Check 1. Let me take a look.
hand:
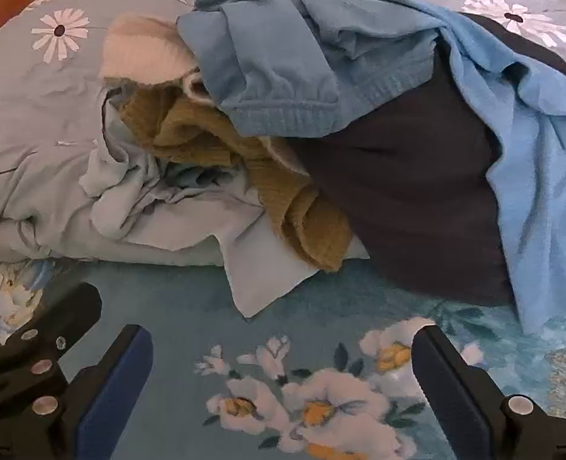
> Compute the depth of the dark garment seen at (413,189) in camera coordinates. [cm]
26.2
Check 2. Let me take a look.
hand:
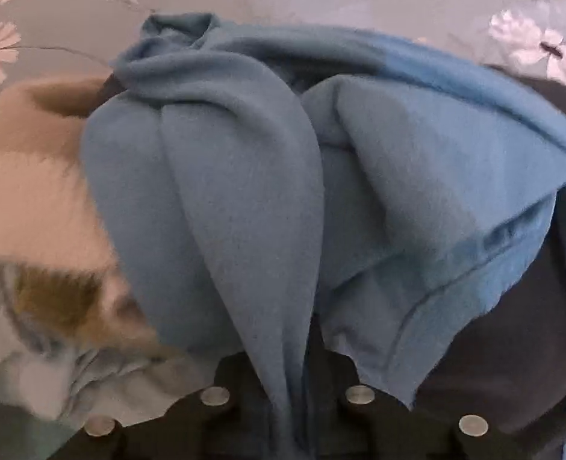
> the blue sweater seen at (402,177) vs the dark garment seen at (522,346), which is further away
dark garment
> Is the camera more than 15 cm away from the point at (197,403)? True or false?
false
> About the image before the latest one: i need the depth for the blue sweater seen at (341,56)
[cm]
25.6
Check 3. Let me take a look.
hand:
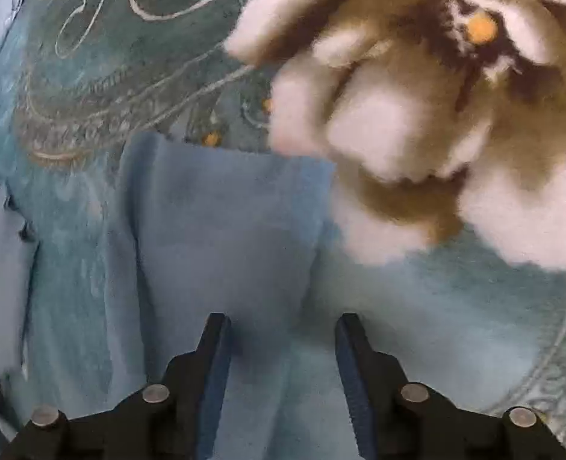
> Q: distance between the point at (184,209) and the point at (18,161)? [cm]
18.7
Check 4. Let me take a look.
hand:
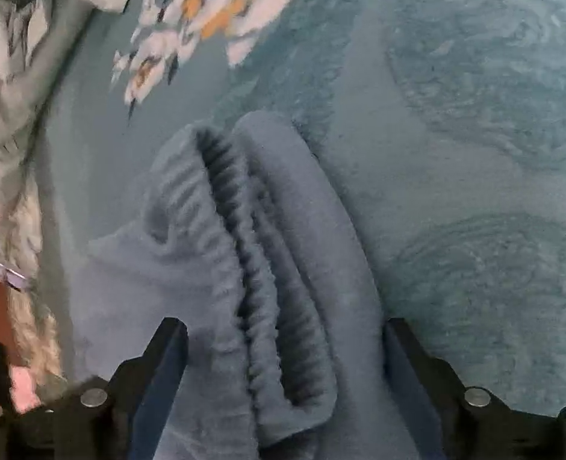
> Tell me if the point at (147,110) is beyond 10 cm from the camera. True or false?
true
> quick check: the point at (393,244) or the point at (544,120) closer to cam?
point at (544,120)
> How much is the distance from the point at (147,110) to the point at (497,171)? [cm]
21.0
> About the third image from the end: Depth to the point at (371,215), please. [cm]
12.1
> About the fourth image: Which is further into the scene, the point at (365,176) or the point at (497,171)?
point at (365,176)
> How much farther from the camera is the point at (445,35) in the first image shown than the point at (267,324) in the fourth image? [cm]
13.9
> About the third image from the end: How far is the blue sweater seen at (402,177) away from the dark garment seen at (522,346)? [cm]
11.1
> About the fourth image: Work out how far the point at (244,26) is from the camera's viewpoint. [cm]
16.2
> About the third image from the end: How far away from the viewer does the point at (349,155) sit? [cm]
12.4
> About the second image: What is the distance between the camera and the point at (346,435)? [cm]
7.0
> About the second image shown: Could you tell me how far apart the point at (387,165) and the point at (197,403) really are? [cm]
8.8
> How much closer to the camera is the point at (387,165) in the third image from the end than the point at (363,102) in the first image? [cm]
15.0
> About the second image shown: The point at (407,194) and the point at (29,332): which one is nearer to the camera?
point at (407,194)
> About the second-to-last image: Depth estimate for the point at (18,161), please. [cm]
22.7
